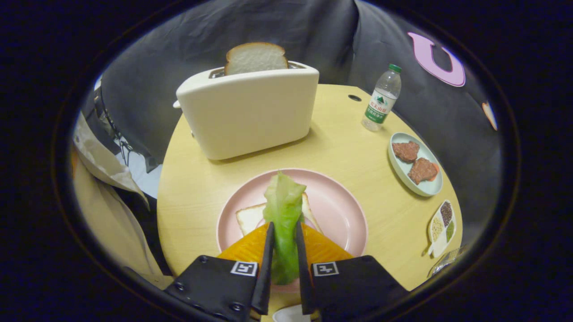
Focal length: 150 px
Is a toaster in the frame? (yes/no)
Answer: Yes
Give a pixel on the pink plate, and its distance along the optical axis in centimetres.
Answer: (x=339, y=210), 20 centimeters
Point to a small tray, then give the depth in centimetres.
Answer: (x=393, y=141), 30 centimeters
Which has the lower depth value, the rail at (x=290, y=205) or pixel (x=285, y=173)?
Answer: Not in view
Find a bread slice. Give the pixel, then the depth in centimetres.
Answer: (x=251, y=217), 17 centimeters
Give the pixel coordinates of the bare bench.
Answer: Bare bench not visible
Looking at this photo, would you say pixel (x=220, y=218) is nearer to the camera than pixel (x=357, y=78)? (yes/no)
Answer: Yes
